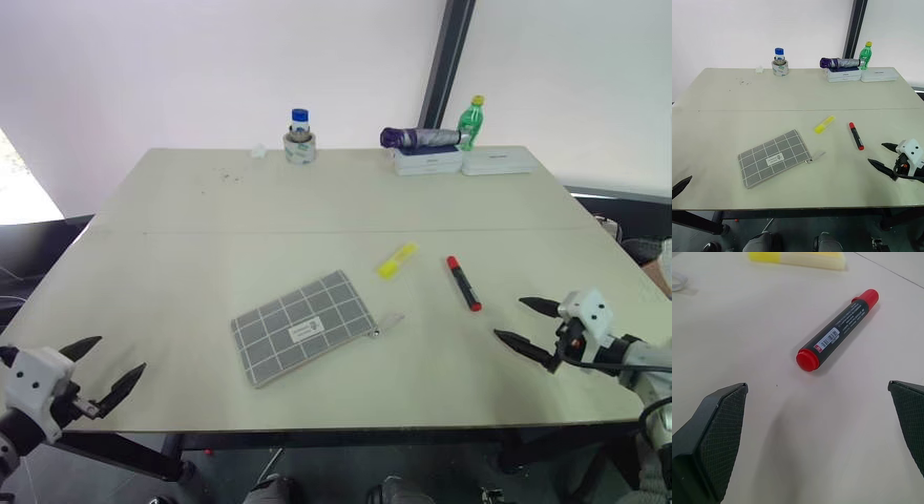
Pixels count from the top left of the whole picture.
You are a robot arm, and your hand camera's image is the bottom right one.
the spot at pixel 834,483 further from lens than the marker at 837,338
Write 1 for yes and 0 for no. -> 0
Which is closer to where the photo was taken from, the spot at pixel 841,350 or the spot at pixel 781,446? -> Going with the spot at pixel 781,446.
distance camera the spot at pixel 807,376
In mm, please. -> I'd estimate 153 millimeters.
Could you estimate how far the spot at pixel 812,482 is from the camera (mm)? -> Looks like 113 millimeters.
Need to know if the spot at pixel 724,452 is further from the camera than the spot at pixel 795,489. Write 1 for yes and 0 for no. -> 0
